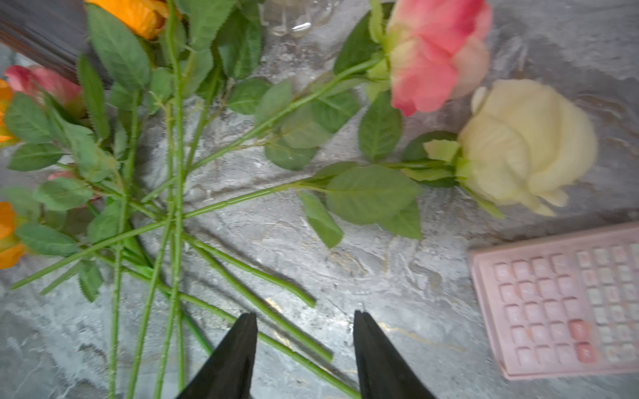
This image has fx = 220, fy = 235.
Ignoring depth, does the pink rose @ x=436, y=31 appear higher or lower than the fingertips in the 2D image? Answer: Higher.
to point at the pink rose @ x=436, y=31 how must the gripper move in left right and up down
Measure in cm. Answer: 7.4 cm right and 11.0 cm up.
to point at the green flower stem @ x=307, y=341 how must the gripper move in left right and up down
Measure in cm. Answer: 0.1 cm left and 10.7 cm down.
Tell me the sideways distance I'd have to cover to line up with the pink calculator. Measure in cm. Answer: 16.3 cm right.
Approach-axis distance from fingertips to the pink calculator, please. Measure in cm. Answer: About 4.4 cm.
